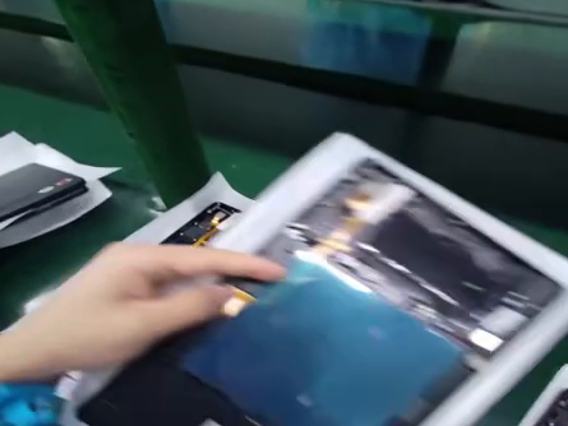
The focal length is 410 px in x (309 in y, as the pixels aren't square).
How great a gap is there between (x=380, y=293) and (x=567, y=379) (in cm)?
19.4

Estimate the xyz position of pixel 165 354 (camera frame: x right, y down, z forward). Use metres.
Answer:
(-0.064, 0.099, 0.202)

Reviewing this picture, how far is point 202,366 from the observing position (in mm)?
202

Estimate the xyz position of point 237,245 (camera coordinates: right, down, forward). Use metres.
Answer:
(-0.025, 0.022, 0.217)

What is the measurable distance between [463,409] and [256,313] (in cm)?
13.6

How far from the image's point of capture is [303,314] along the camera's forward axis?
0.213 meters

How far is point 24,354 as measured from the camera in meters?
0.157

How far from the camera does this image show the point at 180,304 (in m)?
0.181

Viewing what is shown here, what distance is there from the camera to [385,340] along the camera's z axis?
8.34 inches

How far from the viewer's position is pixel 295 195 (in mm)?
229

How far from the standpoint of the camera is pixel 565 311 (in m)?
0.229

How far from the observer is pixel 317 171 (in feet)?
0.774

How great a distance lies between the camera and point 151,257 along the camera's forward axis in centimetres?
18.3

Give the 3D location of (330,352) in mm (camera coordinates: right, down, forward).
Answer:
(25, 98, 207)
